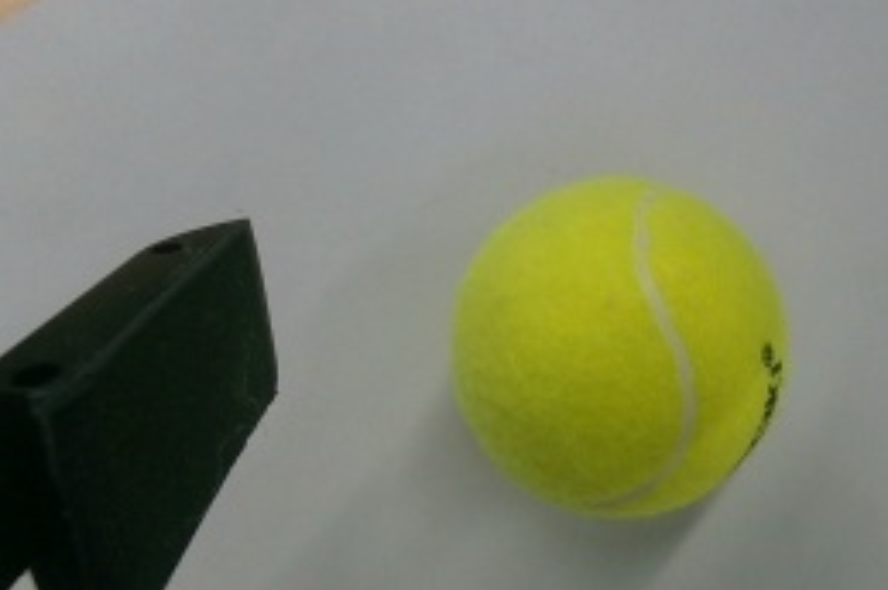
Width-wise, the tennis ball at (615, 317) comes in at 60 millimeters.
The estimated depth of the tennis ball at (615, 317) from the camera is 119 millimeters.
